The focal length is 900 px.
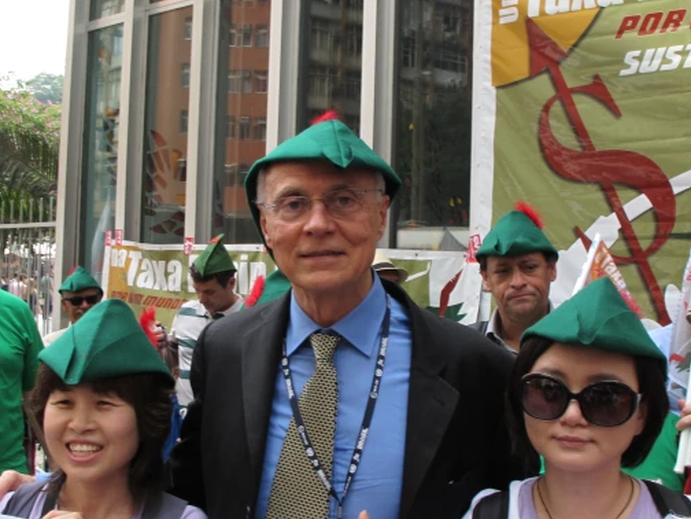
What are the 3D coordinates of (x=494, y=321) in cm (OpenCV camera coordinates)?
(64, 27, 384)

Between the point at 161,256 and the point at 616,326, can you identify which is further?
the point at 161,256

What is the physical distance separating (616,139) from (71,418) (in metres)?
4.05

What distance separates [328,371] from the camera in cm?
212

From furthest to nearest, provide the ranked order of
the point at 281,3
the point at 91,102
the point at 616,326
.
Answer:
the point at 91,102 > the point at 281,3 > the point at 616,326

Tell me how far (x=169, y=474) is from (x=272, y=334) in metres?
0.49

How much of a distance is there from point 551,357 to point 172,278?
6.85m

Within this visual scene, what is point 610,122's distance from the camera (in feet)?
17.7

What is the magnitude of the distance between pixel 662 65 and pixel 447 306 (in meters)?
2.26

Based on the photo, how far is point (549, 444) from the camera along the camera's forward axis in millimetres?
1923

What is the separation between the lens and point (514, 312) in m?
3.67

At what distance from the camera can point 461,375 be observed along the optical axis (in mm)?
2156

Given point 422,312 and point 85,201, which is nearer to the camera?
point 422,312

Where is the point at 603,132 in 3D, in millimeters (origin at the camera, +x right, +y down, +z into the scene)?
(1565, -768, 5430)

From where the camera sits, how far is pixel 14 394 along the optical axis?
4.30 metres

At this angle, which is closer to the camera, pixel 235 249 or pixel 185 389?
pixel 185 389

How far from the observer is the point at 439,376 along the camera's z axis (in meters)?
2.12

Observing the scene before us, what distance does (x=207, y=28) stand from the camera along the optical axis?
943cm

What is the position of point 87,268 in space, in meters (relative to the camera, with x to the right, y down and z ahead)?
(-3.05, 0.11, 10.83)

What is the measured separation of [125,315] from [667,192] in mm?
3749

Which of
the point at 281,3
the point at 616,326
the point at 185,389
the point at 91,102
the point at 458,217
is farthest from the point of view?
the point at 91,102

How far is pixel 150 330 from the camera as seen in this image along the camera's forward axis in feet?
17.9

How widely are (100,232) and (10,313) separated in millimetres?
6466
